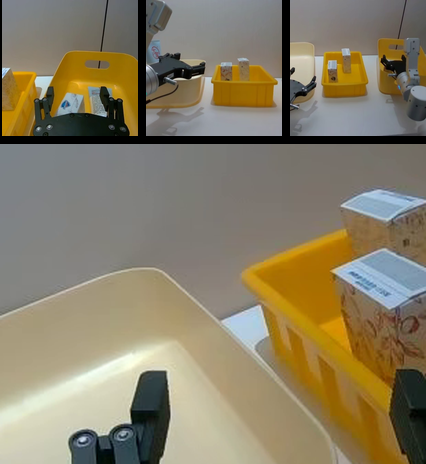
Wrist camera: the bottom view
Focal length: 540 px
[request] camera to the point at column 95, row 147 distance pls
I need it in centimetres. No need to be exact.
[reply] ~44 cm
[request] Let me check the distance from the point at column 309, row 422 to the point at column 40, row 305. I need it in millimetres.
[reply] ~293 mm
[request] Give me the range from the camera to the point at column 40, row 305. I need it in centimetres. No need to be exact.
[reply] ~46 cm
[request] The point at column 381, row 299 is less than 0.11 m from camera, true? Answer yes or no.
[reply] No
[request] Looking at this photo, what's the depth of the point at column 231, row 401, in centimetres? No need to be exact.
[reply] ~37 cm
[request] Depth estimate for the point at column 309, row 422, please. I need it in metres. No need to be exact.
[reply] ~0.23 m
